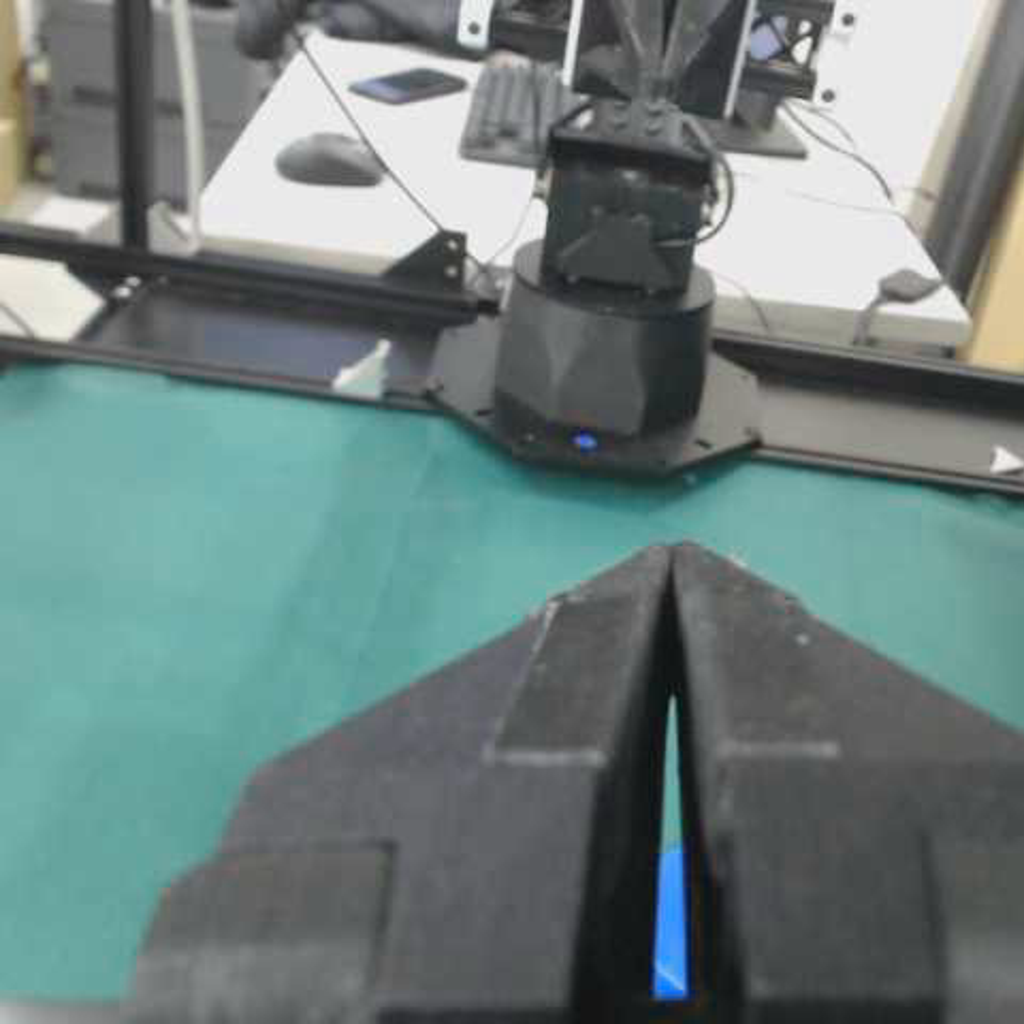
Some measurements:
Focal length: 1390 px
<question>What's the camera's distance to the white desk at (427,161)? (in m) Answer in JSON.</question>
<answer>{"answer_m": 1.205}</answer>
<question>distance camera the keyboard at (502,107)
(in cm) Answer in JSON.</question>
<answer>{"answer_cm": 137.9}</answer>
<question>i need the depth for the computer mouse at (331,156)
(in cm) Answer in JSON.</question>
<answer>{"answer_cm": 111.4}</answer>
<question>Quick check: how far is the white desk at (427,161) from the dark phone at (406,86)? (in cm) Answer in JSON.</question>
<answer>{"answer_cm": 24.1}</answer>
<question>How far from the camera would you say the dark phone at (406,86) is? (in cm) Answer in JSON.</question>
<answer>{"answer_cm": 140.1}</answer>
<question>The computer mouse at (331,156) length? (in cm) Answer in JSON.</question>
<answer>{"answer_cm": 7.9}</answer>
